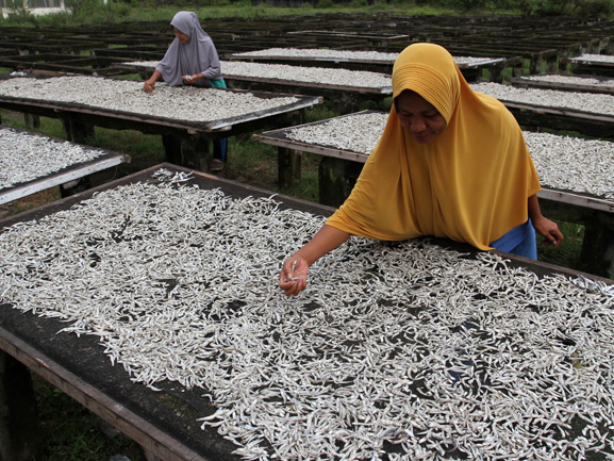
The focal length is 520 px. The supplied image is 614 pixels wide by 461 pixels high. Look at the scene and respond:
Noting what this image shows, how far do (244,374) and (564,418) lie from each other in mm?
846

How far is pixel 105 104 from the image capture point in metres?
5.11

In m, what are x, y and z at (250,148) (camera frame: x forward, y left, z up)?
(6.44, 0.69, 1.01)

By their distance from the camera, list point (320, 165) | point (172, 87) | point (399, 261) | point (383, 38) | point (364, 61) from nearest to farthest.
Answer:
point (399, 261), point (320, 165), point (172, 87), point (364, 61), point (383, 38)

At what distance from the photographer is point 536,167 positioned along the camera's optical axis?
325 centimetres

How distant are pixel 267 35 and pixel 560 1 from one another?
17997mm

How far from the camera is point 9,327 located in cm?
175

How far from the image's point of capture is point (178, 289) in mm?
1951

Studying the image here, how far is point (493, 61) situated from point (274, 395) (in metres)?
7.59

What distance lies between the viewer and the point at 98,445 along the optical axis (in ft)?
7.64

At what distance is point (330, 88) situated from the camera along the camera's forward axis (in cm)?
603

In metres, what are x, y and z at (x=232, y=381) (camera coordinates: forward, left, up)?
(1.45, 0.20, -0.42)

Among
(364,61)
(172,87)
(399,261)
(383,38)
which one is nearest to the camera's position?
(399,261)

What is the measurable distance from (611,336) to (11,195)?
2933mm

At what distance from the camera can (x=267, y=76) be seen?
672cm

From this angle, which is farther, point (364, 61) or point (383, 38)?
point (383, 38)

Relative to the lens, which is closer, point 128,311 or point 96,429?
point 128,311

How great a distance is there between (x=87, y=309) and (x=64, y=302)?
0.35 feet

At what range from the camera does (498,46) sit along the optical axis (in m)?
9.99

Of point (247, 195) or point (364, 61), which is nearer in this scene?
point (247, 195)

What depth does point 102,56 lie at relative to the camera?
9.06 metres

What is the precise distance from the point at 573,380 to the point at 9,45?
1263cm

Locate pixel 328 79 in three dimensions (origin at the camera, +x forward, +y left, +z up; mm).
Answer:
(6463, -268, 1882)
